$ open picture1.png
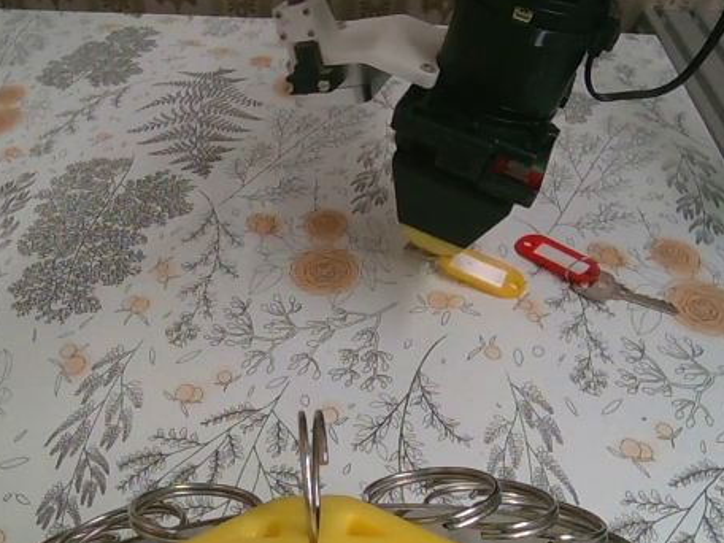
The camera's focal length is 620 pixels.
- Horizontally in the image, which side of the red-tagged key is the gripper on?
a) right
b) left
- b
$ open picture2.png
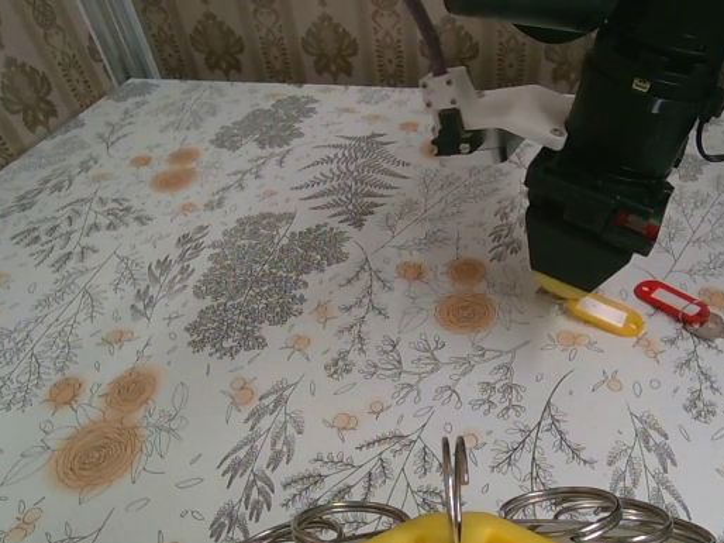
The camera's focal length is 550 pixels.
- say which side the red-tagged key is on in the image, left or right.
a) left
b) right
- b
